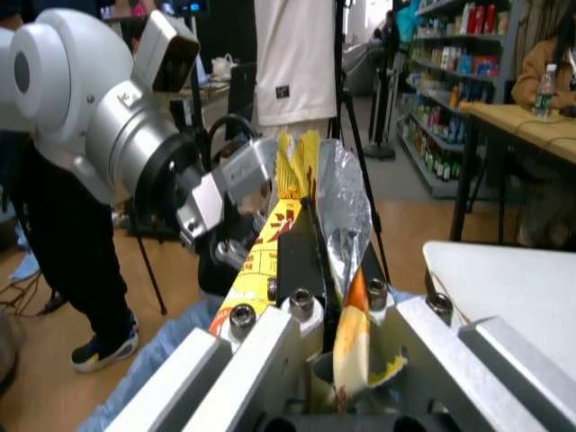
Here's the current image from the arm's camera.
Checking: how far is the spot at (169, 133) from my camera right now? Roughly 25.9 cm
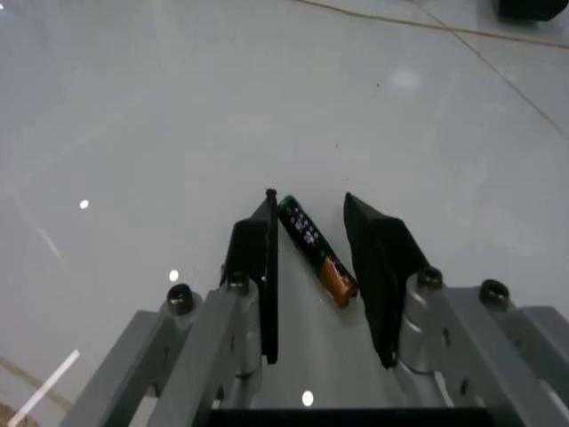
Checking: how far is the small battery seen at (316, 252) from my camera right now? Roughly 12.0 cm
